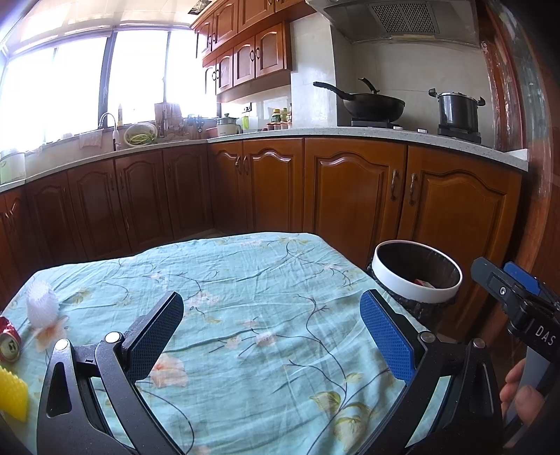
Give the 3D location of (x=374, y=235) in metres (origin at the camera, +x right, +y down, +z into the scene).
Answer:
(0.407, 0.022, 0.771)

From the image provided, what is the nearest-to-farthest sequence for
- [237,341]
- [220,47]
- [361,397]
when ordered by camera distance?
[361,397]
[237,341]
[220,47]

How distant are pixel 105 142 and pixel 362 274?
199.8 cm

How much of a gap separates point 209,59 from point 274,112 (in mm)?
944

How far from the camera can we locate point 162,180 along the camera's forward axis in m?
1.354

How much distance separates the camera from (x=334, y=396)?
6.59 inches

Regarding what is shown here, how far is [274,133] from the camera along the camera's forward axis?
3.226 feet

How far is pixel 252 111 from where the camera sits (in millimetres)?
1828

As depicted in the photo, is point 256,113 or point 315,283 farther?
point 256,113

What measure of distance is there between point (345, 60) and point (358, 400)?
148.2 centimetres

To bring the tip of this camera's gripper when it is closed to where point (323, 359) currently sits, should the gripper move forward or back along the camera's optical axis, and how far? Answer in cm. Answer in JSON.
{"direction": "forward", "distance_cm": 8.5}

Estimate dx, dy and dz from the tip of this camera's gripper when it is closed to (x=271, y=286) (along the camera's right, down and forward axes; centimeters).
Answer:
(0.4, 6.1, 22.9)

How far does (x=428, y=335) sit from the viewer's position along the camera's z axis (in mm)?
62

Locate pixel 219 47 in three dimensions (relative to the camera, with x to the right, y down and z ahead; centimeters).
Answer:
(-43.7, -158.8, 134.6)

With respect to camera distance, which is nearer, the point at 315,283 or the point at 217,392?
the point at 217,392

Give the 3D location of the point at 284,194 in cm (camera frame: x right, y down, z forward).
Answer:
(7.5, -17.6, 107.3)

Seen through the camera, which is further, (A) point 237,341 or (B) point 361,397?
(A) point 237,341

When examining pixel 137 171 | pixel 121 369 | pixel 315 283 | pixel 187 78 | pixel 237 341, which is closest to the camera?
pixel 121 369

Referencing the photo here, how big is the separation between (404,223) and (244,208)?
37.49 inches

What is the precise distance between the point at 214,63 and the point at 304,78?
114.0cm

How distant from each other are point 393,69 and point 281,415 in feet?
4.983

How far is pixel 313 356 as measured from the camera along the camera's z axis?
8.71 inches

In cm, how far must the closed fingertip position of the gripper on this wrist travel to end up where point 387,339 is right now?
7.7

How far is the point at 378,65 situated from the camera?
0.909m

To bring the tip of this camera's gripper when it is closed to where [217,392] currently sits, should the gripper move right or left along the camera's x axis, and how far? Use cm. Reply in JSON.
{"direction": "left", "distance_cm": 5.5}

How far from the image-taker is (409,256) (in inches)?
16.88

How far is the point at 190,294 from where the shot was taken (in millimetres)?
334
